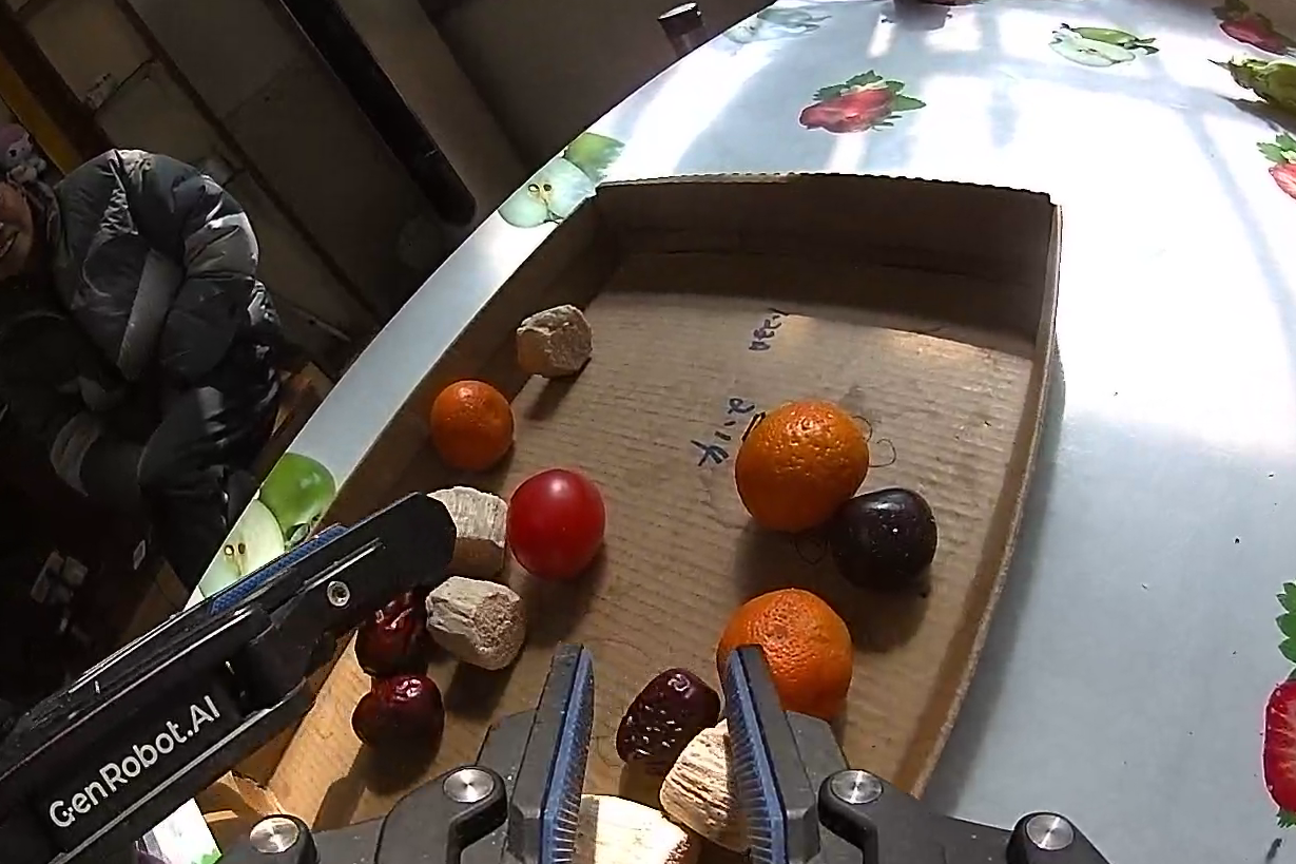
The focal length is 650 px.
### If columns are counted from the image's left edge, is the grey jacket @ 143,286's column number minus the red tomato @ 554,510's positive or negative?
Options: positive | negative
negative

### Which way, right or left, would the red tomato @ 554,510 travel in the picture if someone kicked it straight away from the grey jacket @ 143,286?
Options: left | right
right

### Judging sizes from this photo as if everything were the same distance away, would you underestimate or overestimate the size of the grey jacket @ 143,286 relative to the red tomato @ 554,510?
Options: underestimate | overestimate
underestimate

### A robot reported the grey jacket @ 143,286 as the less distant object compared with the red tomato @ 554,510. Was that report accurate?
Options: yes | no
no

